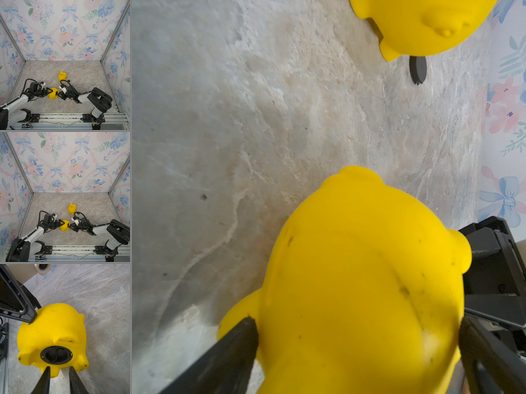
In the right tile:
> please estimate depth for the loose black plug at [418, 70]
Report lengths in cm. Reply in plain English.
About 25.1 centimetres from the camera.
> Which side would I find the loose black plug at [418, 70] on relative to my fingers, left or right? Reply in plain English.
That's right.
